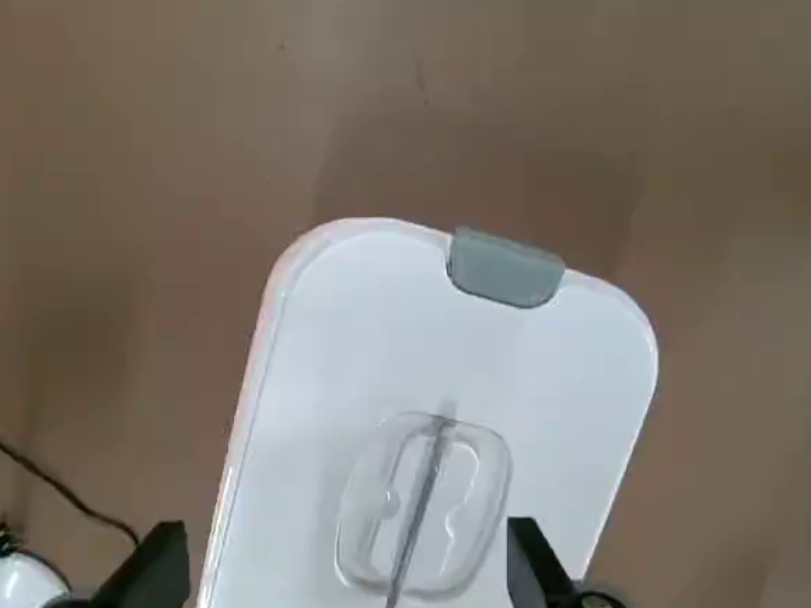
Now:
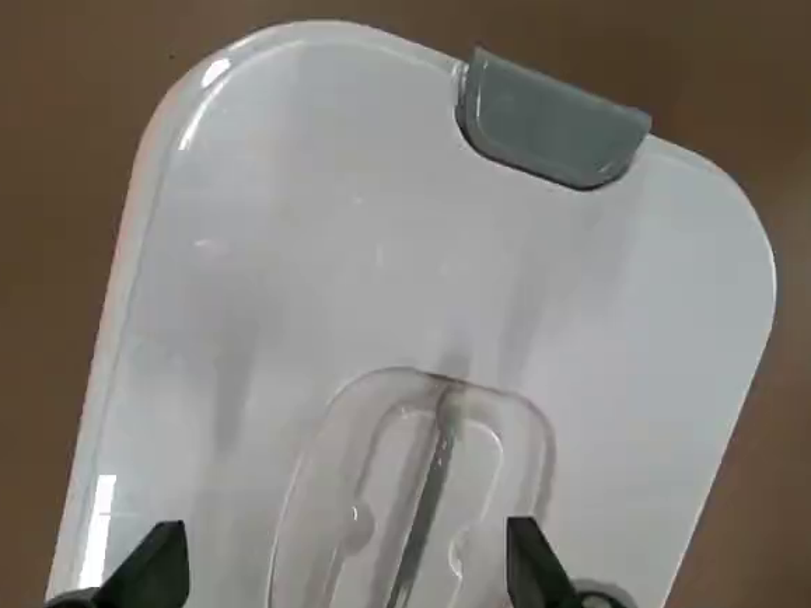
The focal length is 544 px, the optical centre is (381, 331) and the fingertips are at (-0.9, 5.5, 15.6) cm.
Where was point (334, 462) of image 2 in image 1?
[375, 466]
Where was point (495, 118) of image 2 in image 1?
[470, 272]
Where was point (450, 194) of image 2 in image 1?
[444, 313]
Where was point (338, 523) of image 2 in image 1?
[378, 502]
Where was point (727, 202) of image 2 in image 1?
[619, 312]
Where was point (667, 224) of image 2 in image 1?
[580, 326]
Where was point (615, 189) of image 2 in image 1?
[546, 307]
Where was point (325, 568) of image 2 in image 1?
[370, 528]
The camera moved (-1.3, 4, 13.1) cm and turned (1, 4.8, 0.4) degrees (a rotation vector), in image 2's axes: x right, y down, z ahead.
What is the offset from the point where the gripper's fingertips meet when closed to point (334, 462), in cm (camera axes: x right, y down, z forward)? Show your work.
In image 1: (375, 466)
Lens distortion: small
Corrected for the turn = (375, 466) rotated by (-1, -4.8, -0.4) degrees = (330, 477)
Disparity in y = 477 - 462 = 15 px
Pixels from centre = 477 - 331 = 146 px
Depth = (focal length · move down - pixels from centre · move ahead) / disparity = (544 · 4 - 146 · 13.1) / 15 = (2176 - 1912.6) / 15 = 263.4 / 15 = 17.6 cm
Right of the camera = (x - centre x) · depth / focal length = (334 - 381) · 17.6 / 544 = -1.5 cm
Down from the camera = (y - centre y) · depth / focal length = (462 - 331) · 17.6 / 544 = 4.2 cm
Offset = (right, down, depth) - fingertips = (-1.5, 4.2, 17.6) - (-0.9, 5.5, 15.6) = (-0.6, -1.3, 2.0) cm
Between the fingers? no
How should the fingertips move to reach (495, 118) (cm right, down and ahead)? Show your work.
In image 1: (470, 272)
Lens distortion: small
Corrected for the turn = (470, 272) rotated by (-1, -4.8, -0.4) degrees = (423, 282)
Disparity in y = 282 - 118 = 164 px
Pixels from centre = 282 - 331 = -49 px
Depth = (focal length · move down - pixels from centre · move ahead) / disparity = (544 · 4 - (-49) · 13.1) / 164 = (2176 - (-641.9)) / 164 = 2817.9 / 164 = 17.2 cm
Right of the camera = (x - centre x) · depth / focal length = (495 - 381) · 17.2 / 544 = 3.6 cm
Down from the camera = (y - centre y) · depth / focal length = (118 - 331) · 17.2 / 544 = -6.7 cm
Offset = (right, down, depth) - fingertips = (3.6, -6.7, 17.2) - (-0.9, 5.5, 15.6) = (4.5, -12.2, 1.6) cm
Between the fingers? no
